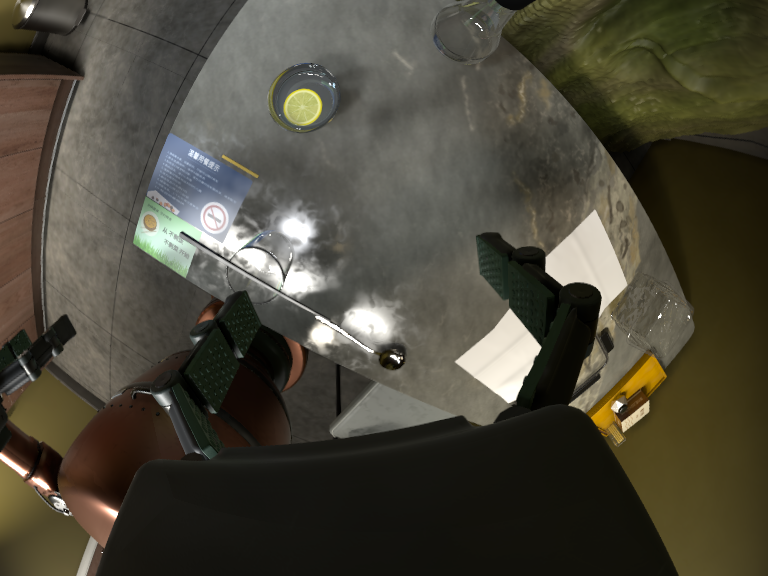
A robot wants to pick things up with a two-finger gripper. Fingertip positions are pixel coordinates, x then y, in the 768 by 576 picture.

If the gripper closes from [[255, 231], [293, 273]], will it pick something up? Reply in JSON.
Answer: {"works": true}

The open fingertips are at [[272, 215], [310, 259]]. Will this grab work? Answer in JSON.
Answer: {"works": false, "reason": "misses"}

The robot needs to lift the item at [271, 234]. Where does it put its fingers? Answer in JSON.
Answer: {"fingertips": [[251, 230], [297, 268]]}

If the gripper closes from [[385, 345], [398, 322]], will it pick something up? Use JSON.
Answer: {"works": false, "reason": "misses"}

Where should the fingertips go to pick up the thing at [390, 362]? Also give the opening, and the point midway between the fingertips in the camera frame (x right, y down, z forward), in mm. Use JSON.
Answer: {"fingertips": [[364, 357], [377, 335]], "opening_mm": 52, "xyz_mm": [-22, 102, 535]}

